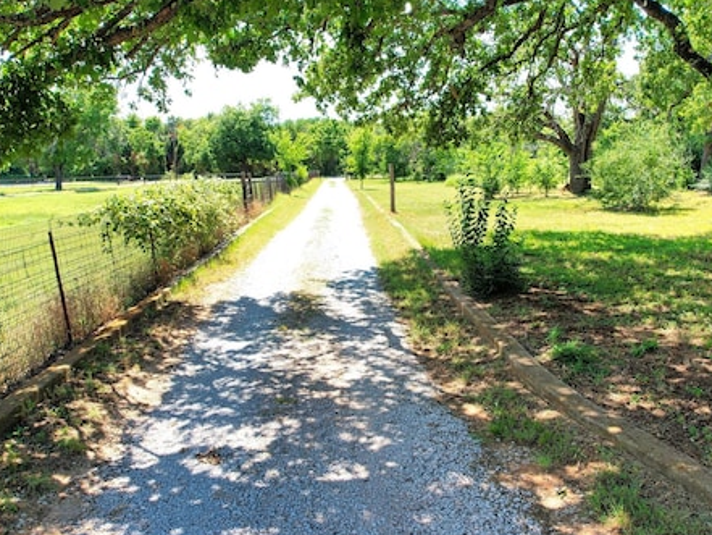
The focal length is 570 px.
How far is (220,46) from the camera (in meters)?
8.38

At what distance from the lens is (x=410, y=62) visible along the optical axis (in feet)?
30.2

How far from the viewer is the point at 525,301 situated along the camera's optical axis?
709 centimetres

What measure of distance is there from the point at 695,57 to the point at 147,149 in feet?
247

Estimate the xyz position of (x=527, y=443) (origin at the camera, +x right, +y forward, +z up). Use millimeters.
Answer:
(1154, 3745, -1186)

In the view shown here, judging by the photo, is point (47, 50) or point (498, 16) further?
point (498, 16)

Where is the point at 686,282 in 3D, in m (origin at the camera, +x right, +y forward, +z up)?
(4.71, 7.83, -0.21)

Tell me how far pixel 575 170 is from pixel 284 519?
28.7m

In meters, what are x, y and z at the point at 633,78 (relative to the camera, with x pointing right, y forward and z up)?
(9.84, 19.76, 6.68)

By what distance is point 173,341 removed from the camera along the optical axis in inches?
257

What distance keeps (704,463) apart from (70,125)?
16.9ft

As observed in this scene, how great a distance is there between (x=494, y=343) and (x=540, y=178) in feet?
86.0

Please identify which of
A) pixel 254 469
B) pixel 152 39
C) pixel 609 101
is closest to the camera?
pixel 254 469

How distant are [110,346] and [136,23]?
10.4ft

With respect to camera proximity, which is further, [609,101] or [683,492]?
[609,101]

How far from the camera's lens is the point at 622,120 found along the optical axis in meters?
30.6

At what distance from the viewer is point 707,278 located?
795 cm

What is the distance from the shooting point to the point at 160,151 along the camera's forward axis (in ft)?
247

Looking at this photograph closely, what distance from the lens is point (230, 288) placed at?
9143mm

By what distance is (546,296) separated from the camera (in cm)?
732

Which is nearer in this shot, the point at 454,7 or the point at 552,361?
the point at 552,361

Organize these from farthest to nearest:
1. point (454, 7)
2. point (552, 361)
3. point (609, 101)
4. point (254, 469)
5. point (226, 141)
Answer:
point (226, 141)
point (609, 101)
point (454, 7)
point (552, 361)
point (254, 469)

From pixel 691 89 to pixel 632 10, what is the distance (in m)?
7.13
